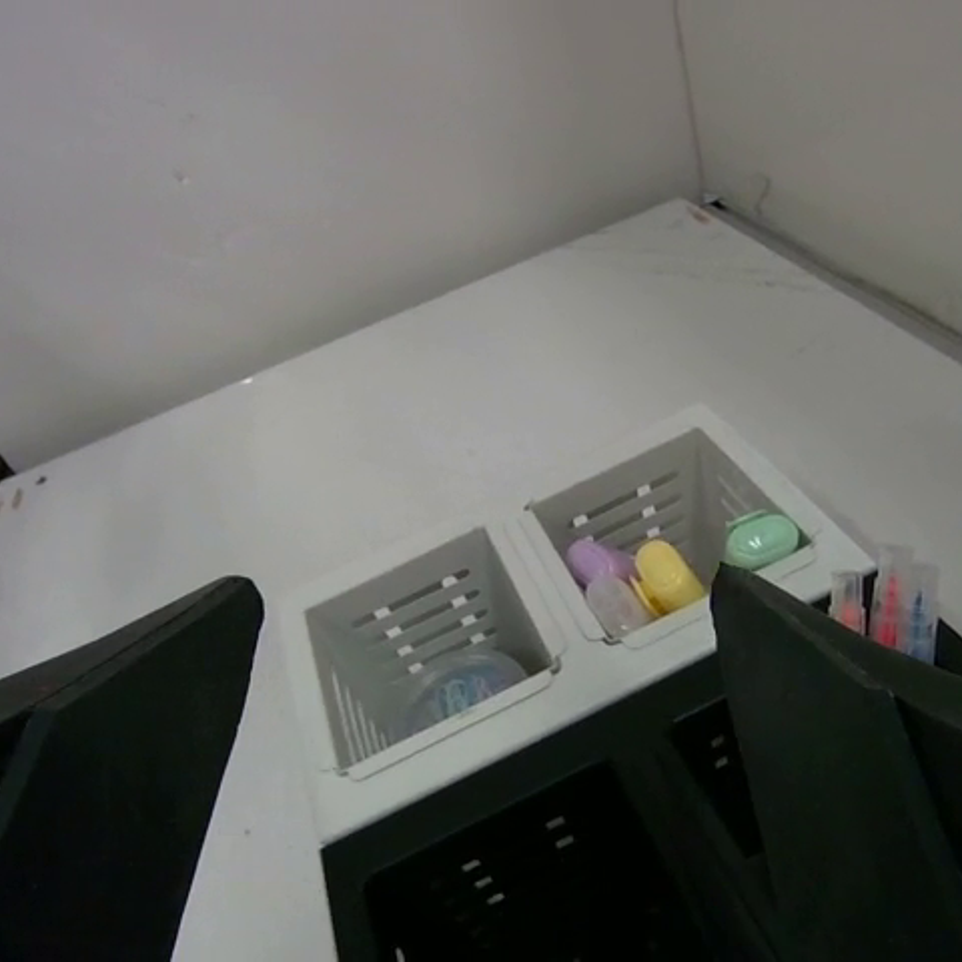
The white container @ (680, 479) sits 18.9 centimetres from the gripper's fingertips.
